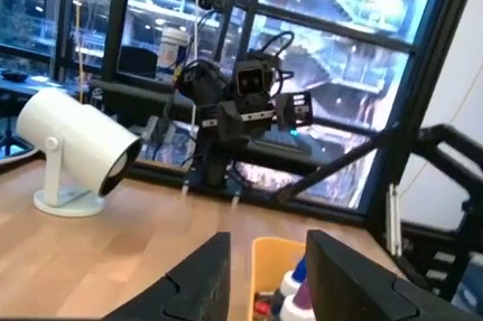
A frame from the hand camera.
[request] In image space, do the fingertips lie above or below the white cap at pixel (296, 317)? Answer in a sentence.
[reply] In the picture, the fingertips are above the white cap at pixel (296, 317).
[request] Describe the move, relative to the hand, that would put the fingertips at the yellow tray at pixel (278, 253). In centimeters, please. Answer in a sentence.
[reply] Measured from the fingertips in the gripper frame, the yellow tray at pixel (278, 253) lies 4 centimetres right, 17 centimetres down and 29 centimetres forward.
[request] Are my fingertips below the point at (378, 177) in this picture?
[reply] Yes.
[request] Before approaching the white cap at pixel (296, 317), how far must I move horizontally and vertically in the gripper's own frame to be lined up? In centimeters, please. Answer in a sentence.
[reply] Aligning the claw with the white cap at pixel (296, 317) in the gripper's frame takes 3 centimetres right and 13 centimetres down.
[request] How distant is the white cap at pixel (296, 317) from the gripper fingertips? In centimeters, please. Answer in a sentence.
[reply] The gap between the jaw tips and the white cap at pixel (296, 317) is about 18 centimetres.
